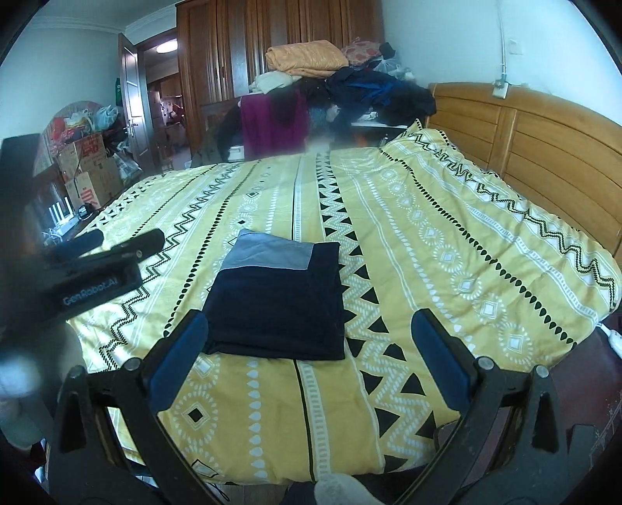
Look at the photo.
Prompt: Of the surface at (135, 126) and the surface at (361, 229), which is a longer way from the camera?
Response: surface at (135, 126)

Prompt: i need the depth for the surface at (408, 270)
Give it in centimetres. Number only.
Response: 52

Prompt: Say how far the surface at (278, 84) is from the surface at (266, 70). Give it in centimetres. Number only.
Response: 45

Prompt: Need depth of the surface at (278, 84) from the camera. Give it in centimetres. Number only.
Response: 141

